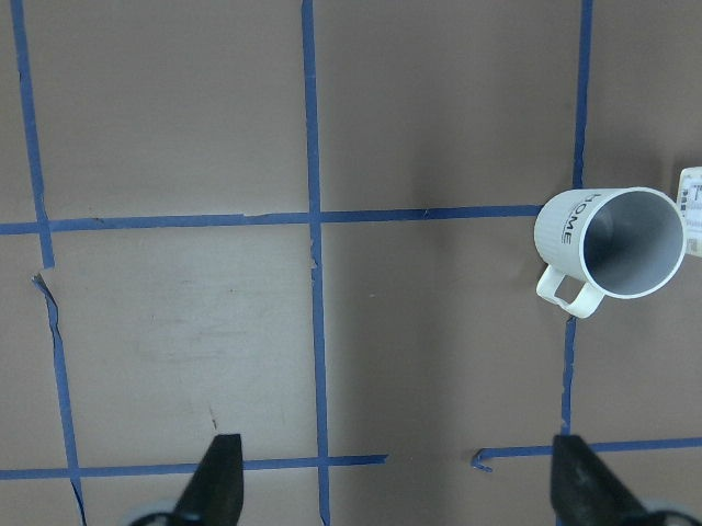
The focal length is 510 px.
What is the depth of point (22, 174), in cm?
43.7
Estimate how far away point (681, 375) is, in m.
0.497
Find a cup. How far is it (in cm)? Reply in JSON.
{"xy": [618, 240], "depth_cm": 45.3}
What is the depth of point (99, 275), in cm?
45.5
